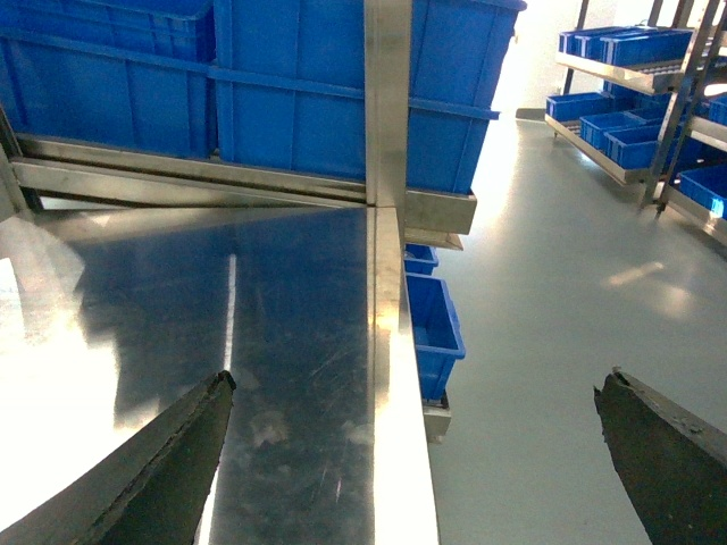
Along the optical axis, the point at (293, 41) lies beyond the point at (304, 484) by 38.4 centimeters.
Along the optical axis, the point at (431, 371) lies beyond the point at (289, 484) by 78.0 centimeters.
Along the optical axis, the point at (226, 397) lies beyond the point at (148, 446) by 2.7 centimeters.
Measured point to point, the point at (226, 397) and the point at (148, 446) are 2.7 centimeters apart.
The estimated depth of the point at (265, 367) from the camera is 41.7 centimeters.
